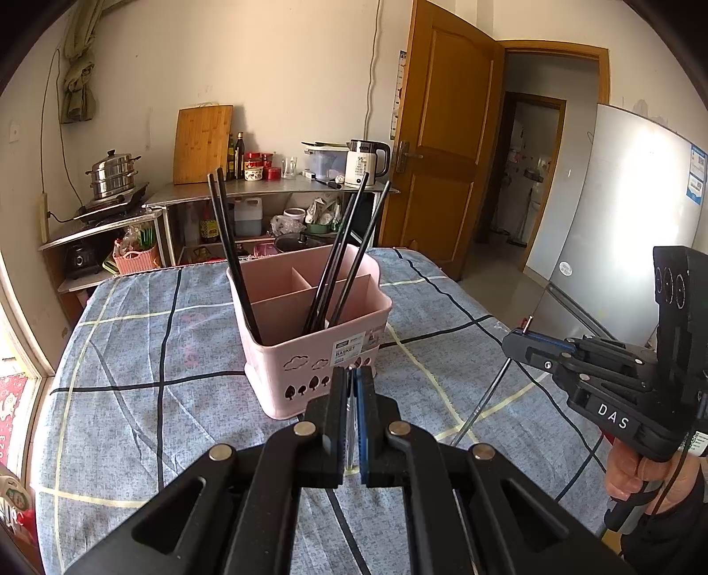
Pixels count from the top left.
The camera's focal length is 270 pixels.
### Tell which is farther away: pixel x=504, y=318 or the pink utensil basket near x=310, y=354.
pixel x=504, y=318

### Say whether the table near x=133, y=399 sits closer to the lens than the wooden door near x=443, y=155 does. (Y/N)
Y.

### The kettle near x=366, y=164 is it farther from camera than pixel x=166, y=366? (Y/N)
Y.

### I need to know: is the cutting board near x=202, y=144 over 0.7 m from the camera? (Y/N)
Y.

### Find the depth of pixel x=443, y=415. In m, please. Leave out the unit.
0.288

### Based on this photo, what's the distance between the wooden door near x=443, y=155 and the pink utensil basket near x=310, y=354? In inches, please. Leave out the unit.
61.7

